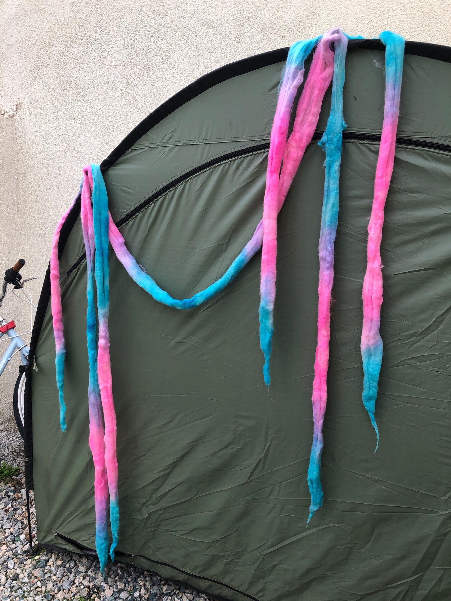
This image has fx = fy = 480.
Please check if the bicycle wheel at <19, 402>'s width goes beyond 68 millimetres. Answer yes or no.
No

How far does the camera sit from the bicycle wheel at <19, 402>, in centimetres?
Approximately 209.4 centimetres

